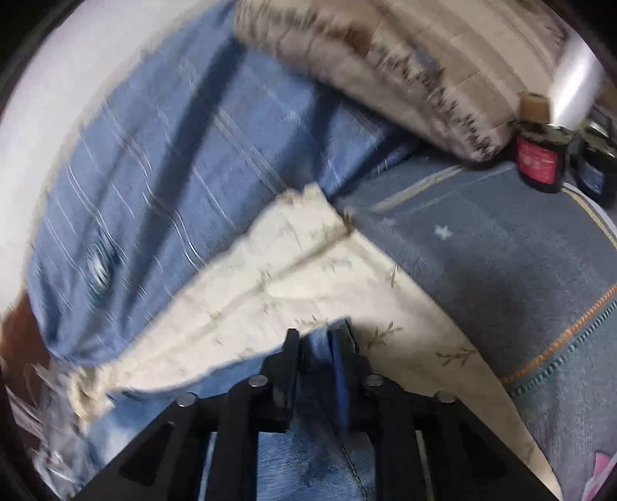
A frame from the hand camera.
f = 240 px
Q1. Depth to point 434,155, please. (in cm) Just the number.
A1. 25.4

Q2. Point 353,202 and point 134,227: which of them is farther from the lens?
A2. point 134,227

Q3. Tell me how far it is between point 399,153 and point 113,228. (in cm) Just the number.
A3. 50.4

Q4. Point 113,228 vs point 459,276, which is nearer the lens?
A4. point 459,276

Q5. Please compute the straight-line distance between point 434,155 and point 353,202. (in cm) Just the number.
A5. 13.4

